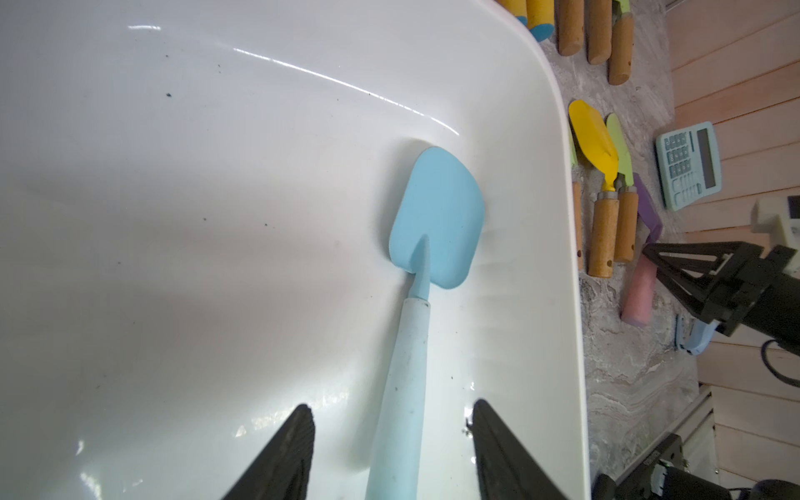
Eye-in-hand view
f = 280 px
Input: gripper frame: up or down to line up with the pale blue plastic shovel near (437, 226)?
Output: Up.
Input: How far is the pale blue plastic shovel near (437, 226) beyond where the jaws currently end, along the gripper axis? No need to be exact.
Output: Approx. 11 centimetres.
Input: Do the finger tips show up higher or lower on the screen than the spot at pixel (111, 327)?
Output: Lower.
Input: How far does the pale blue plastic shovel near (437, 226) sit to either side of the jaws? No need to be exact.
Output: 3 centimetres right.
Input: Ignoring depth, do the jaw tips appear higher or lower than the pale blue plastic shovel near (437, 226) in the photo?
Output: Lower.
